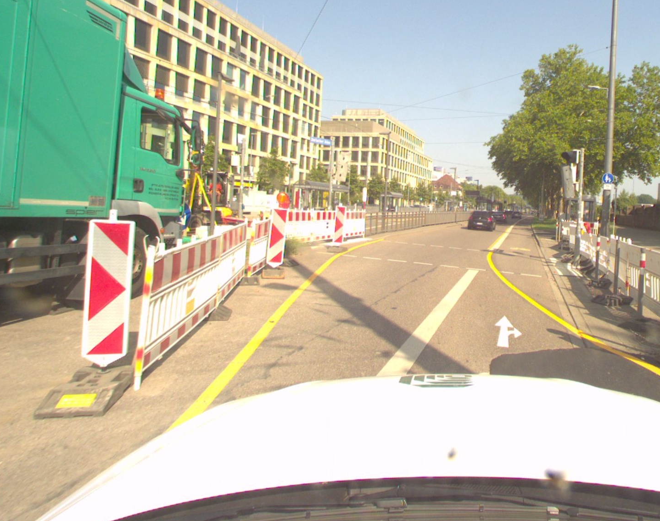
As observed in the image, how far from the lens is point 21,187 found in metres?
5.12

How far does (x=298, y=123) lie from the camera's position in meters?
76.1

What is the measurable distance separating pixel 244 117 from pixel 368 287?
61273mm

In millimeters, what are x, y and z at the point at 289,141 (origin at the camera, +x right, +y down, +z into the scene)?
(-6079, -19183, 73959)

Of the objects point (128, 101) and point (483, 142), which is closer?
point (128, 101)

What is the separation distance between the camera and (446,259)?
436 inches

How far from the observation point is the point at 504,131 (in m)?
40.2

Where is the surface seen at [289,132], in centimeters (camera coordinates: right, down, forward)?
(-608, -2060, 7389)

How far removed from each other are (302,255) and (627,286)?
274 inches

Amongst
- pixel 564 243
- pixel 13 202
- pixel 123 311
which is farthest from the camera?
pixel 564 243

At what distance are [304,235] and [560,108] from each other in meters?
32.4

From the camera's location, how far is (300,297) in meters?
6.55

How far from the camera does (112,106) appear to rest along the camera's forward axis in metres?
5.93

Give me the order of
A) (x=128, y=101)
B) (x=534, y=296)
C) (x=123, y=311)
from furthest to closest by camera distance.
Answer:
(x=534, y=296), (x=128, y=101), (x=123, y=311)

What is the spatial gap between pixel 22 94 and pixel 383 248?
9441 millimetres

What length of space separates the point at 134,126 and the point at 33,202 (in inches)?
73.8

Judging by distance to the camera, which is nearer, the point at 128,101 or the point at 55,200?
the point at 55,200

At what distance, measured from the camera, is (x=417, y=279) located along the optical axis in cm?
822

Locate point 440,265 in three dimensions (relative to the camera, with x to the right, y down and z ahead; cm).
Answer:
(255, 14, 994)

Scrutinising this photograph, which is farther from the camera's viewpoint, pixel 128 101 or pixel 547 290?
pixel 547 290

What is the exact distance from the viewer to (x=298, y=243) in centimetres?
1204

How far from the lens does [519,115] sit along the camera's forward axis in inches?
1448

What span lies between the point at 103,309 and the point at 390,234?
15.1 meters
